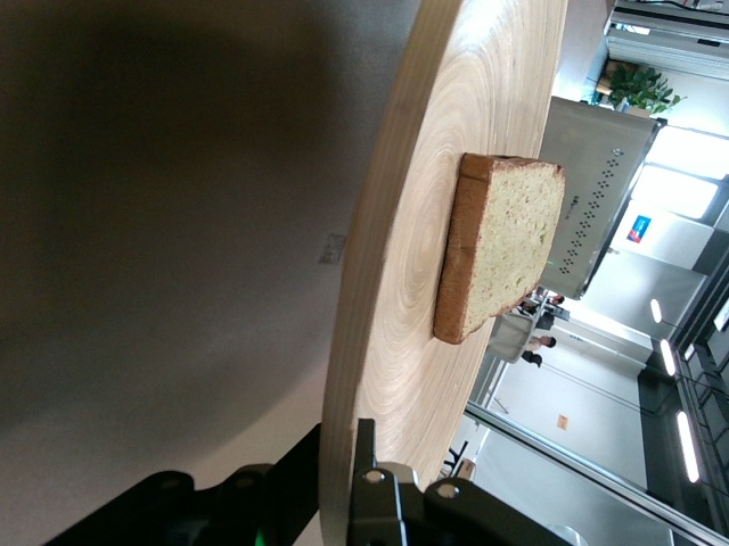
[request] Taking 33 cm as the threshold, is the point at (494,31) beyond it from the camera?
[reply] nope
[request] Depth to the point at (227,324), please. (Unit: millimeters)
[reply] 248 mm
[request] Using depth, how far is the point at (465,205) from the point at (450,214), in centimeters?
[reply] 0.7 cm
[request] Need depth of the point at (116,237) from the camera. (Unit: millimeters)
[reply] 166 mm
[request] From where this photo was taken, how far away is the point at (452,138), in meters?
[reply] 0.166 m
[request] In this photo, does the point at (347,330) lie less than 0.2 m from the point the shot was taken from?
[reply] yep
